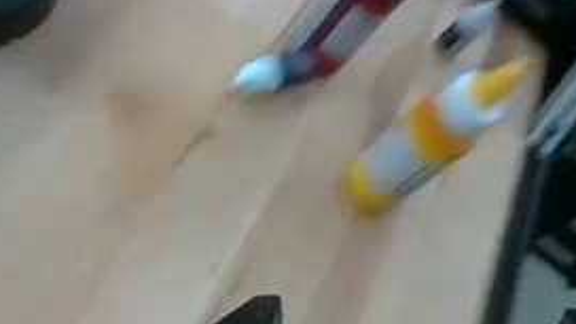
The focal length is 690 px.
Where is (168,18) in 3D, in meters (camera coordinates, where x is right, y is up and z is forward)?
(-0.061, 0.075, 0.374)

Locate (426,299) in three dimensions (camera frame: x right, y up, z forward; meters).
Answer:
(0.076, -0.075, 0.364)

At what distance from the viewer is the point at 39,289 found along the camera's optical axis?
0.906 ft

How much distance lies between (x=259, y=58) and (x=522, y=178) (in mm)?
199

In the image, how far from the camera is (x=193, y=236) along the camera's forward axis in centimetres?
31.9

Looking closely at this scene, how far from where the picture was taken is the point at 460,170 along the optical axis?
0.43 meters

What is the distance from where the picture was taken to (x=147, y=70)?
35.0cm

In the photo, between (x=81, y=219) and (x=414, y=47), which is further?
(x=414, y=47)

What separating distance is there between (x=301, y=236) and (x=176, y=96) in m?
0.09

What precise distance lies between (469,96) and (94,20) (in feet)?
0.61

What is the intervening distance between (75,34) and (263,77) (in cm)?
9.2

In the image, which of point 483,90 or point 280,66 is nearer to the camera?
point 483,90

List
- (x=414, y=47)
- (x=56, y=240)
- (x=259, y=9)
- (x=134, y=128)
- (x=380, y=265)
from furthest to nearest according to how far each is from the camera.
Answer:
(x=414, y=47) → (x=259, y=9) → (x=380, y=265) → (x=134, y=128) → (x=56, y=240)

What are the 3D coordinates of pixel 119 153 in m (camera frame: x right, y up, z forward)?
(-0.075, 0.003, 0.322)

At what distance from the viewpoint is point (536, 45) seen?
21.25 inches

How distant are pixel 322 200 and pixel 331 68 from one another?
78mm

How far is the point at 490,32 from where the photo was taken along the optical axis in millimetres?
518

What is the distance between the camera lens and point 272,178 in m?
0.35

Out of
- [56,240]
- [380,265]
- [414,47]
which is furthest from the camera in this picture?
[414,47]

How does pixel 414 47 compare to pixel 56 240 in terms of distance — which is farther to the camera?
pixel 414 47

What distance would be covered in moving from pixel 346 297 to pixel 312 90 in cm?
12.4

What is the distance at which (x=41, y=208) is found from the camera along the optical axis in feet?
0.96

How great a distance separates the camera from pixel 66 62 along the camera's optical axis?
13.06 inches
